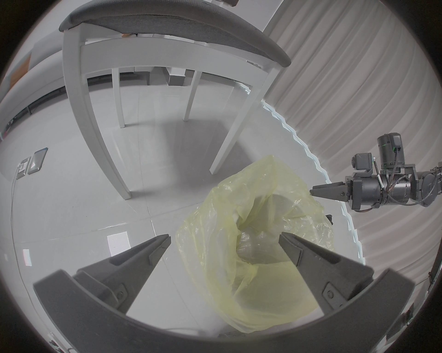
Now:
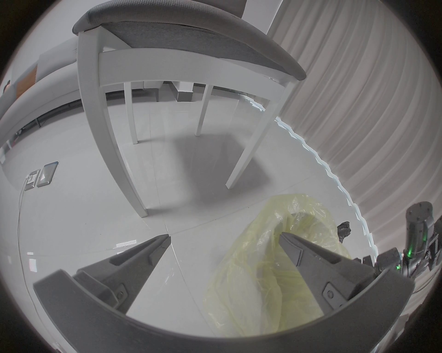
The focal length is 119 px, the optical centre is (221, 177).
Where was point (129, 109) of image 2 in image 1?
[116, 94]
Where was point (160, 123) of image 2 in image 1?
[148, 107]
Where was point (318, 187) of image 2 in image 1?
[304, 179]
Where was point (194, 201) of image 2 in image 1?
[177, 185]
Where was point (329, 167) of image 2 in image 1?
[318, 161]
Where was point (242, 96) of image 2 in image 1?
[238, 83]
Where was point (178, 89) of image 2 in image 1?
[170, 73]
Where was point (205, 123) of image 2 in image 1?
[194, 108]
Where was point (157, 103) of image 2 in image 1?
[147, 87]
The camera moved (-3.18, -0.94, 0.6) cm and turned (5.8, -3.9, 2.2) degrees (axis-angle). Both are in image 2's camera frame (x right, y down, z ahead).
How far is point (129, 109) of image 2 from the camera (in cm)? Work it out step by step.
Same point in image 1: (116, 94)
Lens distortion: too large to triangulate
Estimated depth ≈ 34.7 cm
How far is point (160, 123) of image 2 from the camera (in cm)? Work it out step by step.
Same point in image 1: (148, 107)
Lens distortion: too large to triangulate
Estimated depth ≈ 63.7 cm
